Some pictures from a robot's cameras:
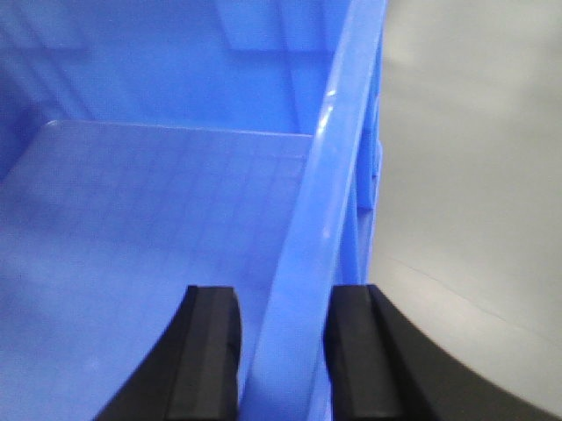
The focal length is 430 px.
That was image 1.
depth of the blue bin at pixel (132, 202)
33.9 centimetres
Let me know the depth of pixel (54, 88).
38.8 centimetres
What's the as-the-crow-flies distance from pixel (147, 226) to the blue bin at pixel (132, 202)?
2.8 centimetres
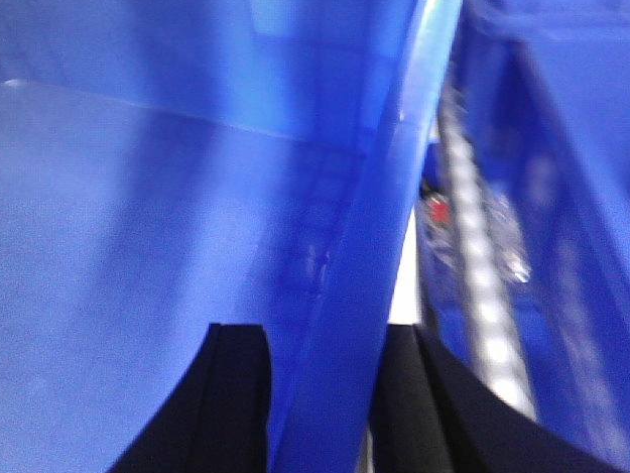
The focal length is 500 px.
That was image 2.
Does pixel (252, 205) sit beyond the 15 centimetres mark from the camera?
Yes
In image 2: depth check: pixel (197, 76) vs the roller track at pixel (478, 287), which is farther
The roller track at pixel (478, 287)
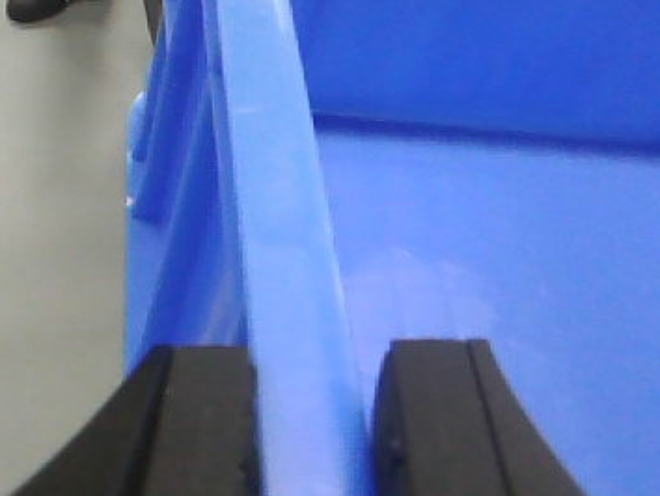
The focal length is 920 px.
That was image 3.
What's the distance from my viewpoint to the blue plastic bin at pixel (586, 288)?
38.7 centimetres
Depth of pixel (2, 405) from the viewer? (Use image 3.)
124.7 centimetres
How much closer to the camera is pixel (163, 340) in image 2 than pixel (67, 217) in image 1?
8.3 centimetres
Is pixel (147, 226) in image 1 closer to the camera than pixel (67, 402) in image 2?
No
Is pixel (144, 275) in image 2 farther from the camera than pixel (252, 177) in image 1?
No
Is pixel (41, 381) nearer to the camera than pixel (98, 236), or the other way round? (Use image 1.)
Pixel (41, 381)
